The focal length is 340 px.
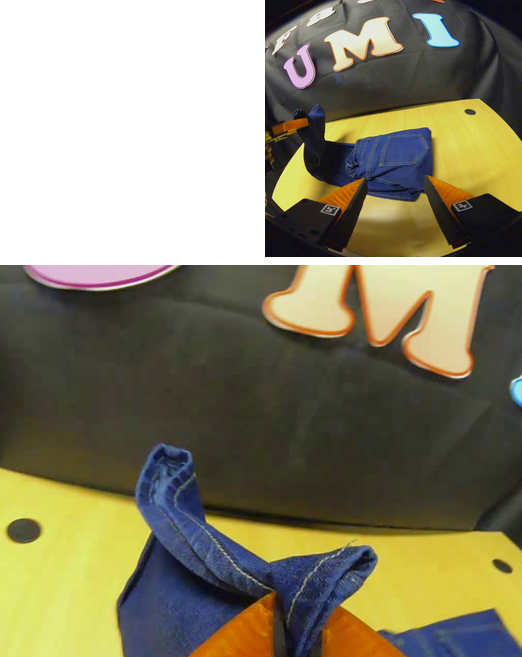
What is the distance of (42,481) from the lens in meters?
0.458

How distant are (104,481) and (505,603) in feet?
2.216

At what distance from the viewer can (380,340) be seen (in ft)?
1.259

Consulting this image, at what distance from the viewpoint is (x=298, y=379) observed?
15.88 inches

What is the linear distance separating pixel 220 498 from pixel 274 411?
171mm

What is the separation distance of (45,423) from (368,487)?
506 millimetres

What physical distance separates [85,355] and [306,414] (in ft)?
1.009

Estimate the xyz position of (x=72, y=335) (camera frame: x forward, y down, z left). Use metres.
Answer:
(0.347, -0.178, 0.247)

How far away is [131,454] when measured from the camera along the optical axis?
1.455 feet

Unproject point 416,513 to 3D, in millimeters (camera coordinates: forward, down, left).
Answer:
(537, 108, -274)

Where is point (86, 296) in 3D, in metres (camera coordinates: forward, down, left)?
(0.323, -0.228, 0.226)

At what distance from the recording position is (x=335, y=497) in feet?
1.665

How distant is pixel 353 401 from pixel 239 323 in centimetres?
19.0

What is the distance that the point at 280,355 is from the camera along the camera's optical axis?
0.386 metres

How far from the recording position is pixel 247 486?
0.485m

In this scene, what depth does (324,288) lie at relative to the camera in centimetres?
34.7

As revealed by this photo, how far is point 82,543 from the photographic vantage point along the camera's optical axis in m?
0.377

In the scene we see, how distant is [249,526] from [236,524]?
0.071 ft
